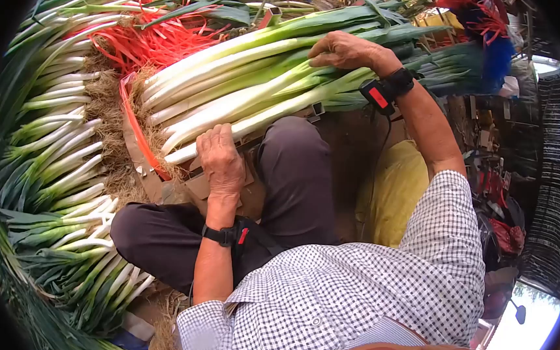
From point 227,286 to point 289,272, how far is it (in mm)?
140

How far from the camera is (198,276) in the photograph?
34.1 cm

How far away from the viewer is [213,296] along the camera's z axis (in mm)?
330

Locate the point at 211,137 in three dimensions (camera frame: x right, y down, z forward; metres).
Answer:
(-0.132, -0.072, 0.363)

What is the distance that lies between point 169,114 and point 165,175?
0.143m

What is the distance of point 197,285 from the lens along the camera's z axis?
33.4 cm

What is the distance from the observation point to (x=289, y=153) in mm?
335

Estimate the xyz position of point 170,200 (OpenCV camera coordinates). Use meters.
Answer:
(-0.407, 0.092, 0.662)

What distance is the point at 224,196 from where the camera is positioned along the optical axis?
1.182 feet

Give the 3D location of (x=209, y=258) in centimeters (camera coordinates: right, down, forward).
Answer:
(-13.5, 15.8, 34.2)

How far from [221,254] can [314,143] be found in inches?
10.51

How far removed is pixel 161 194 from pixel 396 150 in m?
1.138

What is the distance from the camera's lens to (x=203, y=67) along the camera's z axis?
0.385m

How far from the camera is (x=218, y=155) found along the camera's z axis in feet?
1.144

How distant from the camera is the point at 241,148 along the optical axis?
75.7 cm

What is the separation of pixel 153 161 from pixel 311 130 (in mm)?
312

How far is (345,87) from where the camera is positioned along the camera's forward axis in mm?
393

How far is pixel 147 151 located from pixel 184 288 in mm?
314
